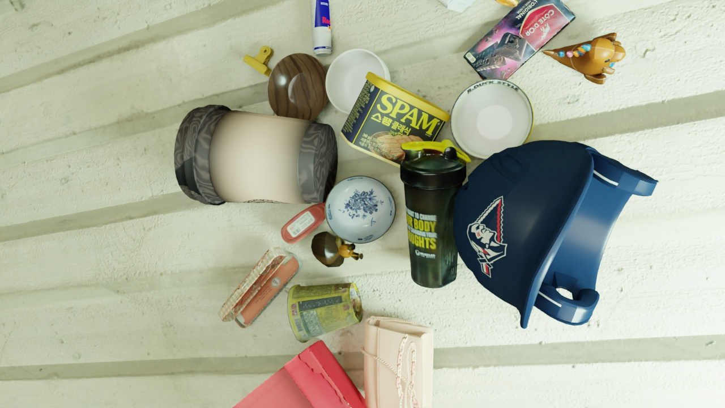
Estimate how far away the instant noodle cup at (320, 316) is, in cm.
88.3
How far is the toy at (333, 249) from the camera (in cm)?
88.1
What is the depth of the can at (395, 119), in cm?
79.4
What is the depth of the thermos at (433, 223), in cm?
77.8
